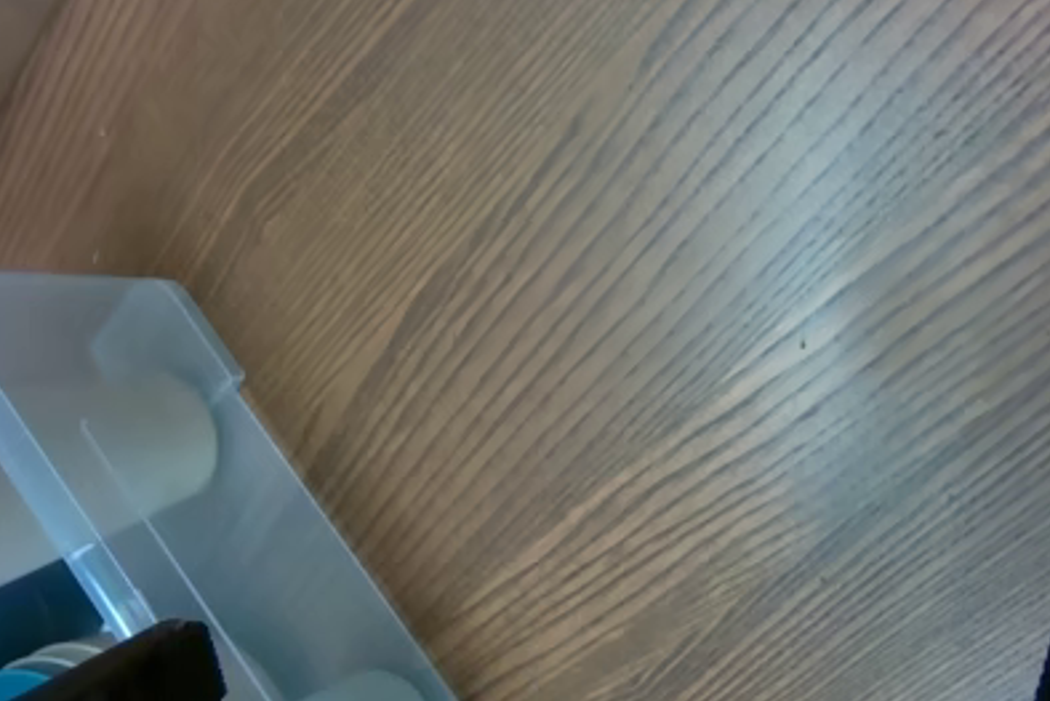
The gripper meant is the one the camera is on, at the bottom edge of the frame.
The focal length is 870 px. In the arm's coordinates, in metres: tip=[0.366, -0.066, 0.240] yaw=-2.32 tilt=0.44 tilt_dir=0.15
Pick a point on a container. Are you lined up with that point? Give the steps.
Container: at (17, 427)
Spot straight below the gripper: (847, 352)
Error right in the picture ≈ -0.273 m
Error up in the picture ≈ -0.026 m
Picture right, in the arm's axes = (cos(yaw), sin(yaw)) = (cos(-2.32), sin(-2.32)) = (-0.681, -0.732)
Picture up, in the arm's axes = (-sin(yaw), cos(yaw)) = (0.732, -0.681)
Move = error right × picture right + error up × picture up = -0.273 × (-0.681, -0.732) + (-0.026) × (0.732, -0.681) = (0.167, 0.218) m
Target = tip + move = (0.366, -0.066) + (0.167, 0.218) = (0.533, 0.152) m
Length of the move = √(0.167² + 0.218²) = 0.275 m
Lined up (within 0.02 m)? 0.275 ≥ 0.02, so no
